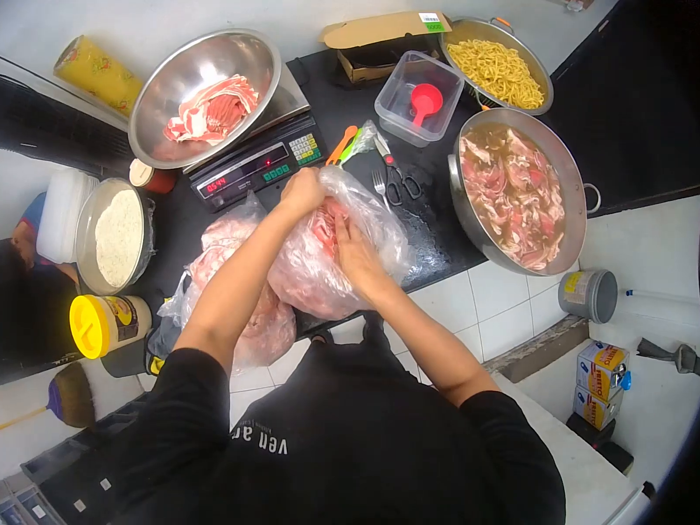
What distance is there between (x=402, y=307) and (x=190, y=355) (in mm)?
285

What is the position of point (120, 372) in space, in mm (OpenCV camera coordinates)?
(-761, 381, 598)

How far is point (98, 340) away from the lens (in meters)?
0.393

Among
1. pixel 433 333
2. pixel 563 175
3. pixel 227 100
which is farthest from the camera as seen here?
pixel 563 175

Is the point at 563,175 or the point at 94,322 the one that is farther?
the point at 563,175

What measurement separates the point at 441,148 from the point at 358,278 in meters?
0.452

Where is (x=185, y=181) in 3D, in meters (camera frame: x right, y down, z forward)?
(-0.460, -0.236, 0.634)

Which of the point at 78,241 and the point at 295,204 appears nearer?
the point at 295,204

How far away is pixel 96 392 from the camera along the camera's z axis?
968 mm

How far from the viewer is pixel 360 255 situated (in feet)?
1.374

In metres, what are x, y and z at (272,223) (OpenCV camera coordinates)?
(-0.107, -0.054, 0.357)

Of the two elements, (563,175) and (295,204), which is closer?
(295,204)

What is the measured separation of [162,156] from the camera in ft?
1.691

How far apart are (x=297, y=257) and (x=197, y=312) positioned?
182 millimetres

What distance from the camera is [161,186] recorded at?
587mm

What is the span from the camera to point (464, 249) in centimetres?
63.7

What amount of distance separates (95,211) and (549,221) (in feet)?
4.330

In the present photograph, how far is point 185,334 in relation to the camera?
271 millimetres

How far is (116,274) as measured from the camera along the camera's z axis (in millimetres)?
587

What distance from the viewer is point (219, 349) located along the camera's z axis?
287mm

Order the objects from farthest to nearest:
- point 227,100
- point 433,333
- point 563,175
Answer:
point 563,175 → point 227,100 → point 433,333

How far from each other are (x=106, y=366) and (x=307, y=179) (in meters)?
0.941

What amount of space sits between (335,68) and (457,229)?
0.561m
